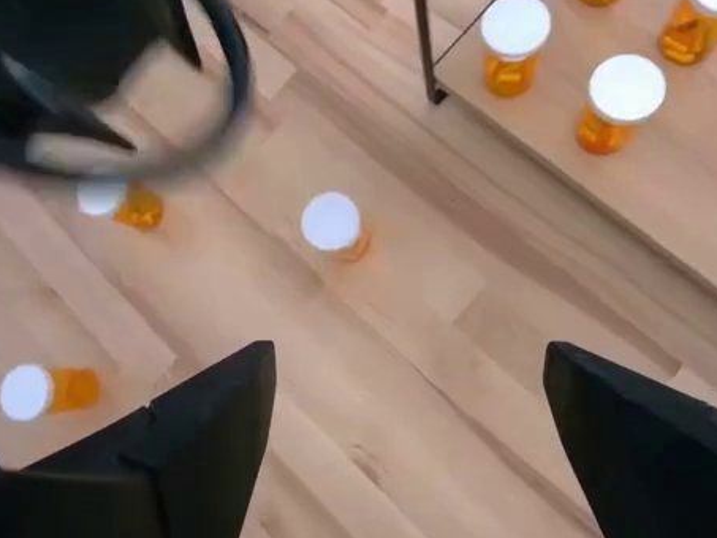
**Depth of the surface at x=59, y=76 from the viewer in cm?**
approx. 17.0 centimeters

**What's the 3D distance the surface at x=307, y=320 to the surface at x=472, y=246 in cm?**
approx. 15.5 centimeters

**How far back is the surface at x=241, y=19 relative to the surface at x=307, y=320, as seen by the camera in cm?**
approx. 7.4 centimeters

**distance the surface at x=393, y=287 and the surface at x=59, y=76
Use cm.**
approx. 30.7 centimeters

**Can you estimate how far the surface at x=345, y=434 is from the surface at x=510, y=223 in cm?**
approx. 22.3 centimeters

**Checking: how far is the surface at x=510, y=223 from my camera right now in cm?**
approx. 42.7 centimeters

